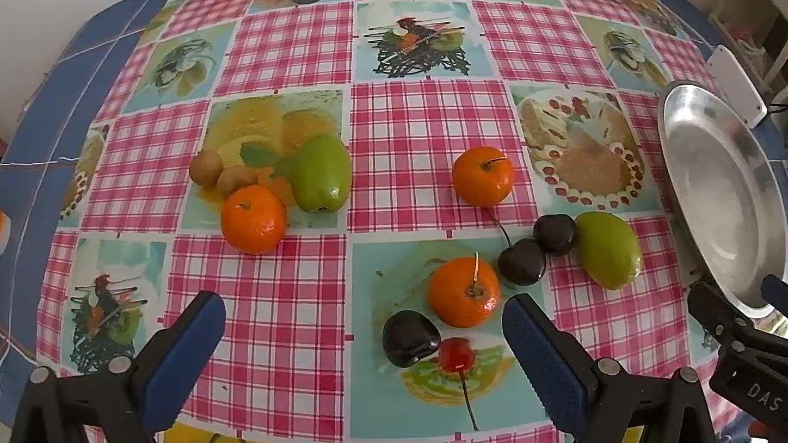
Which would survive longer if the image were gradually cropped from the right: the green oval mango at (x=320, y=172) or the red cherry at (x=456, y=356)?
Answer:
the green oval mango
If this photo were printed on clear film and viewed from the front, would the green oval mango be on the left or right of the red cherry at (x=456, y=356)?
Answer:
left
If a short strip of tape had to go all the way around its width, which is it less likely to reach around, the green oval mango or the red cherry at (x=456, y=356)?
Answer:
the green oval mango
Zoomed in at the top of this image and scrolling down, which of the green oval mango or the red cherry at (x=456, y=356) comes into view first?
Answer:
the green oval mango
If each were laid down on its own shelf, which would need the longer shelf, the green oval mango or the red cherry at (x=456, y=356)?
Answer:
the green oval mango
